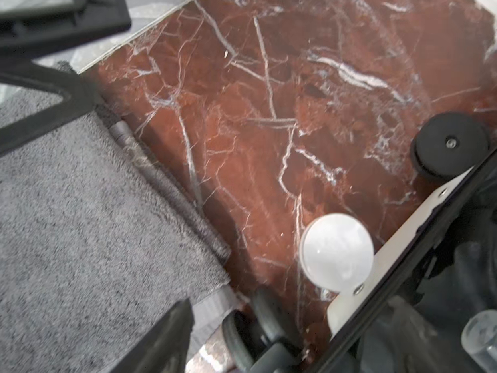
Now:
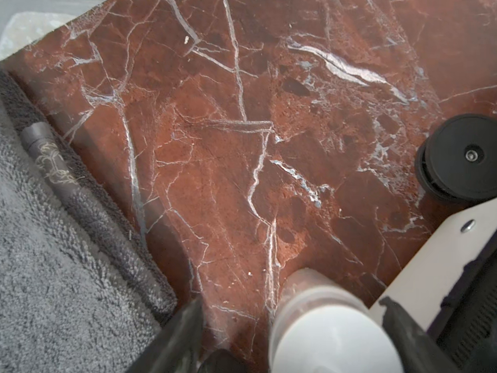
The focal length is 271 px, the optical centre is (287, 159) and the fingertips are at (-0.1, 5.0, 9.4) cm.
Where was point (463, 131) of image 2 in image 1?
[444, 125]
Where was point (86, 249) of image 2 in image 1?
[169, 211]
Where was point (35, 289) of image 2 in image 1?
[132, 240]
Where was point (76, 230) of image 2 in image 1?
[160, 198]
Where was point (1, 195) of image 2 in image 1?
[102, 175]
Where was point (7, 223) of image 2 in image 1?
[108, 195]
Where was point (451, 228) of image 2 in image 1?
[431, 198]
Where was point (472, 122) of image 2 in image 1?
[452, 118]
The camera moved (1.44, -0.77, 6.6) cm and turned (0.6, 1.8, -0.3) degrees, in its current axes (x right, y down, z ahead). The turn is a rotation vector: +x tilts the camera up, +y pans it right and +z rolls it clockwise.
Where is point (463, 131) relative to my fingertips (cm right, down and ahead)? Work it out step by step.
In image 1: (444, 125)
Lens distortion: small
With the camera's turn undone = (444, 125) rotated by (-0.6, -1.8, 0.3) degrees = (433, 129)
Parallax in x = 433 - 463 = -30 px
Pixels from centre = 433 - 287 = 146 px
Depth = (focal length * move right - pixels from centre * move ahead) / parallax = (271 * 1.44 - 146 * 6.6) / (-30) = (390.24 - 963.6) / (-30) = -573.36 / (-30) = 19.1 cm
Right of the camera = (x - centre x) * depth / focal length = (463 - 287) * 19.1 / 271 = 12.4 cm
Down from the camera = (y - centre y) * depth / focal length = (131 - 159) * 19.1 / 271 = -2.0 cm
Offset = (right, down, depth) - fingertips = (12.4, -2.0, 19.1) - (-0.1, 5.0, 9.4) = (12.5, -7.0, 9.7) cm
Between the fingers? no
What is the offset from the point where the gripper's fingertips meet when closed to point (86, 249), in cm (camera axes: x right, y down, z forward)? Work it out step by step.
In image 1: (169, 211)
Lens distortion: small
With the camera's turn undone = (169, 211) rotated by (-0.6, -1.8, 0.3) degrees = (158, 214)
Parallax in x = 158 - 86 = 72 px
Pixels from centre = 158 - 287 = -129 px
Depth = (focal length * move right - pixels from centre * move ahead) / parallax = (271 * 1.44 - (-129) * 6.6) / 72 = (390.24 - (-851.4)) / 72 = 1241.64 / 72 = 17.2 cm
Right of the camera ~ -12.8 cm
Down from the camera ~ 5.3 cm
Offset = (right, down, depth) - fingertips = (-12.8, 5.3, 17.2) - (-0.1, 5.0, 9.4) = (-12.7, 0.3, 7.8) cm
Between the fingers? no
